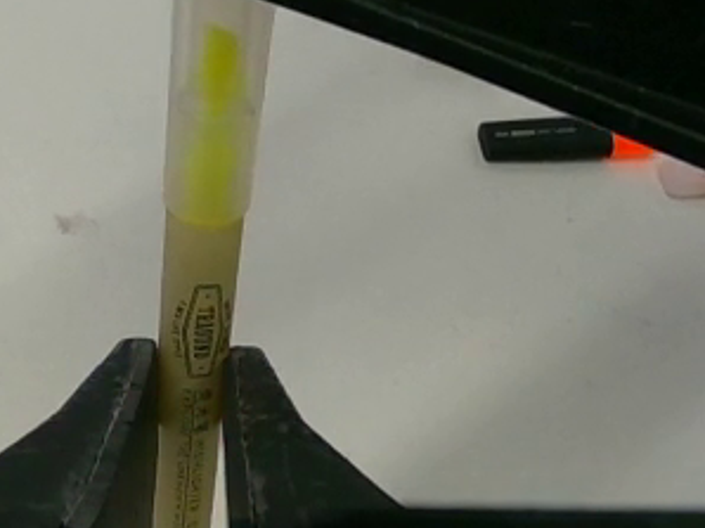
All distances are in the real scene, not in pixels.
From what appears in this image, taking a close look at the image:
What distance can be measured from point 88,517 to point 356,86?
486mm

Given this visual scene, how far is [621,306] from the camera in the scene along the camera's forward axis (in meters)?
0.51

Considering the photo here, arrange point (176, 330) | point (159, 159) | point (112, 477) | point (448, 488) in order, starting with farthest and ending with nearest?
point (159, 159)
point (448, 488)
point (176, 330)
point (112, 477)

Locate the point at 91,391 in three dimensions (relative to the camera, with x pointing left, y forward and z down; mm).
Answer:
(33, 115, 16)

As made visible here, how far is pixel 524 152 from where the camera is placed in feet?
1.77

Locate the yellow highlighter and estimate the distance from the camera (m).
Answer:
(197, 268), 0.125 m

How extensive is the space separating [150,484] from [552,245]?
41.6 cm

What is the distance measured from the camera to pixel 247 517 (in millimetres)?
80

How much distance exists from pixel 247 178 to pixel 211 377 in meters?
0.03

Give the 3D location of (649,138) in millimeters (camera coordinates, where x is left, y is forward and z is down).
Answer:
(-32, 105, -14)

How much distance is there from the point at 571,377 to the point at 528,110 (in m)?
0.17

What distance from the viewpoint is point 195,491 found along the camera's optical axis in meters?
0.15

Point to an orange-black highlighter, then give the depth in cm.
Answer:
[550,140], 53.9 cm

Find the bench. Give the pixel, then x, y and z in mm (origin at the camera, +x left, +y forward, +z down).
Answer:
(427, 363), at (-36, 469, 49)

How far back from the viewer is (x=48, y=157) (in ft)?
1.57

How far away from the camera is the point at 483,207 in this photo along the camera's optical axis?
52.3 cm

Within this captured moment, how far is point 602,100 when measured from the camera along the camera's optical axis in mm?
103

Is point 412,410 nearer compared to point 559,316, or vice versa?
point 412,410

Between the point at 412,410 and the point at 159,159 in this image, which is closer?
the point at 412,410

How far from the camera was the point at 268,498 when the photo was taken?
8.4 centimetres
